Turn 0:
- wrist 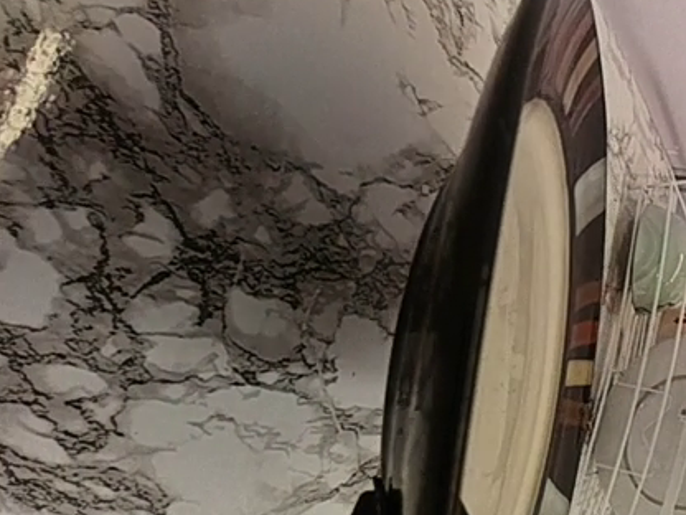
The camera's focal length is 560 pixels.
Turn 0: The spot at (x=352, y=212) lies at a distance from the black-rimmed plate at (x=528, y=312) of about 9 centimetres.
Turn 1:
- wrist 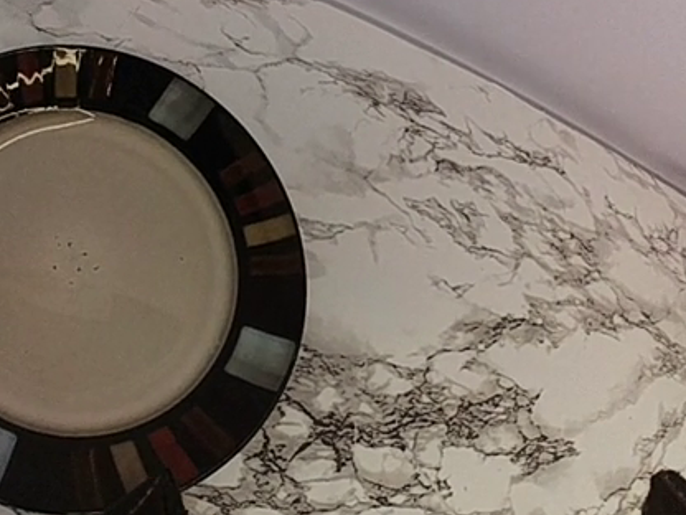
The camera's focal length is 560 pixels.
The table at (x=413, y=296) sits 34 centimetres from the camera.
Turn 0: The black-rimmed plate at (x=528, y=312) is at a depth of 18 centimetres.
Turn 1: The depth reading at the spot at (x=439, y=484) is 30 centimetres.
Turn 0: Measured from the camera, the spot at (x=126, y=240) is 16 centimetres away.
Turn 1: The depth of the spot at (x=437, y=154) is 40 centimetres.
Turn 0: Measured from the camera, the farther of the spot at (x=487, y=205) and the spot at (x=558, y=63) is the spot at (x=558, y=63).
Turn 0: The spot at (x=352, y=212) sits 23 centimetres from the camera.
